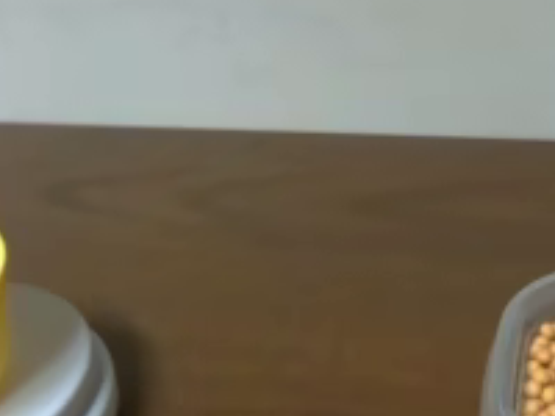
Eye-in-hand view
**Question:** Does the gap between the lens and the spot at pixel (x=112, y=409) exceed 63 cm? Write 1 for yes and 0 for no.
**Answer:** 0

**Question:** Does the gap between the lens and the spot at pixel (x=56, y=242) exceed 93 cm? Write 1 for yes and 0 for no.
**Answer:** 0

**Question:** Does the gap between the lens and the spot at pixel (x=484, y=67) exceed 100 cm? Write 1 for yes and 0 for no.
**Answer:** 0

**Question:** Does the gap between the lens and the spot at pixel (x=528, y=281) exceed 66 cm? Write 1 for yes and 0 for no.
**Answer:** 0

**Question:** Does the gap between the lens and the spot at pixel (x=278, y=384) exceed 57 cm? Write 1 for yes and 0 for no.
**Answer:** 0

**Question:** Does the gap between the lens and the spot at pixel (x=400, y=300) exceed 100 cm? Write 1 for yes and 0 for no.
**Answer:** 0

